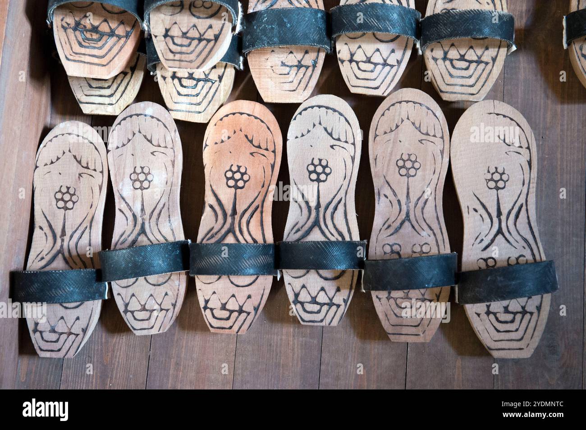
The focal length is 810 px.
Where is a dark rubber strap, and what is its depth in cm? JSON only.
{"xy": [506, 283], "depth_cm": 77.6}
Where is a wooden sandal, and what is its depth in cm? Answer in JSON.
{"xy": [500, 230], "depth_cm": 80.0}
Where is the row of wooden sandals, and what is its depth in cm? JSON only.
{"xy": [310, 223], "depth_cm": 80.4}
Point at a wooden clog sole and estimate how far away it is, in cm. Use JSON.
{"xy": [66, 230], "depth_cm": 82.8}
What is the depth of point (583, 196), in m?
0.817
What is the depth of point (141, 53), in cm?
84.3
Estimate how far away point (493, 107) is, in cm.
81.6
